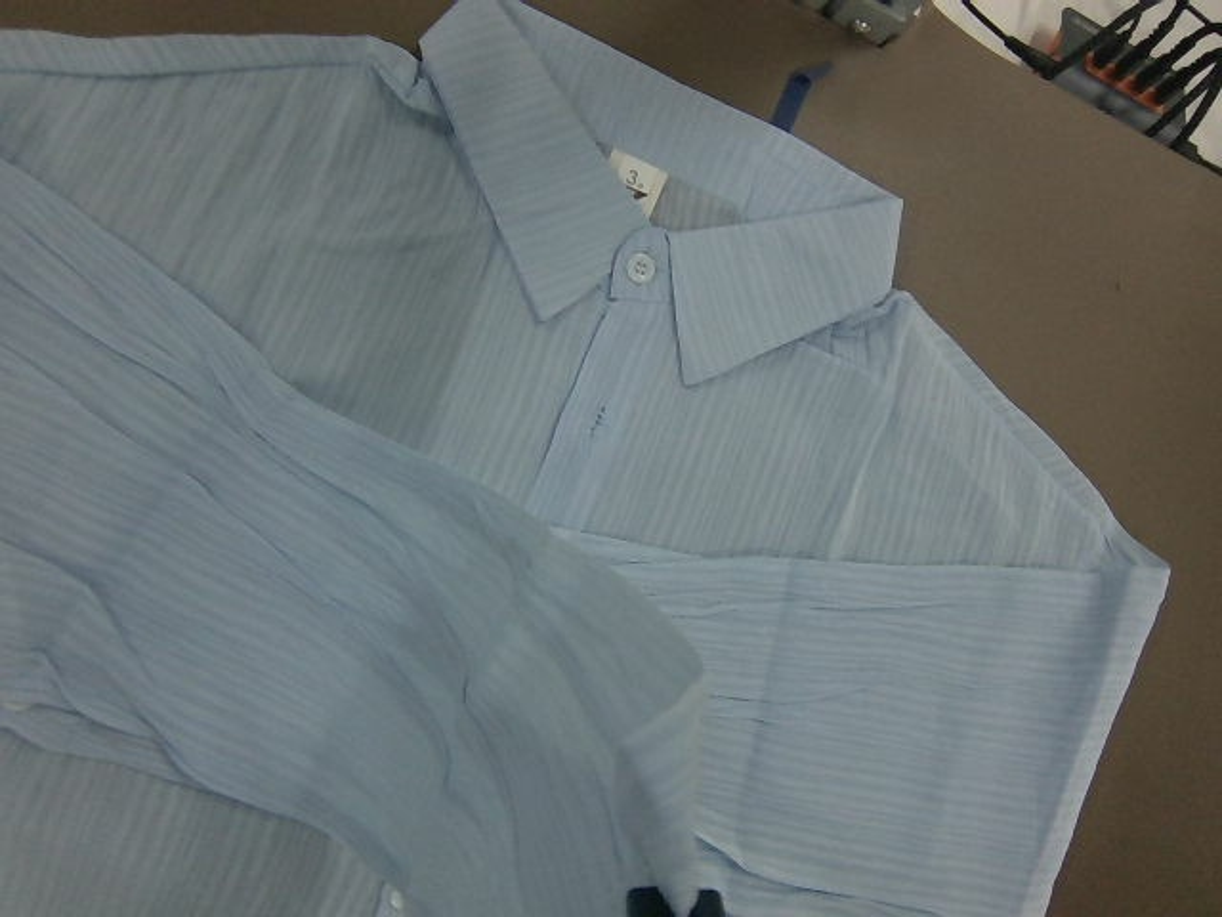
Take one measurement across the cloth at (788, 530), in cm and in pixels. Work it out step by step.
Physical size ≈ 45.3 cm
Endpoints: (317, 38), (1072, 826)
Size in pixels = √((1072 - 317)² + (826 - 38)²) = 1091 px
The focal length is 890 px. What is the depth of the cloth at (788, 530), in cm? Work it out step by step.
Depth = focal length · physical size / size in pixels = 890 · 45.3 / 1091 = 37.0 cm
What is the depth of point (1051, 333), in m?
0.412
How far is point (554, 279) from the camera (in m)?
0.357
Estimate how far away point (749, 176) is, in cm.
37.9
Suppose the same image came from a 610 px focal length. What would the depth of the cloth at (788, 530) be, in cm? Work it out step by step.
Depth = focal length · physical size / size in pixels = 610 · 45.3 / 1091 = 25.3 cm
